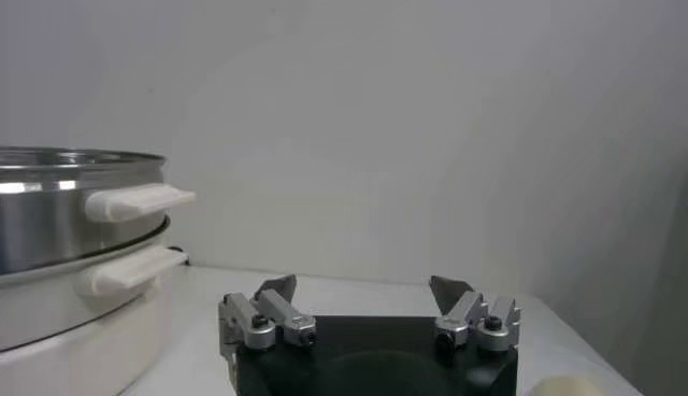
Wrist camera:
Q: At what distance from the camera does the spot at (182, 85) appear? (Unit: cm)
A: About 62.6 cm
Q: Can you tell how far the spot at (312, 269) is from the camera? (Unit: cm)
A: About 64.5 cm
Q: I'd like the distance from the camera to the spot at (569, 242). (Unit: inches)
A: About 23.3 in
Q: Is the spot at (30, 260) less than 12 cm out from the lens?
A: No
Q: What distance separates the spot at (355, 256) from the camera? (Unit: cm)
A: About 63.2 cm
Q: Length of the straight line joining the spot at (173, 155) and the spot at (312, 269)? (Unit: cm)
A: About 33.0 cm
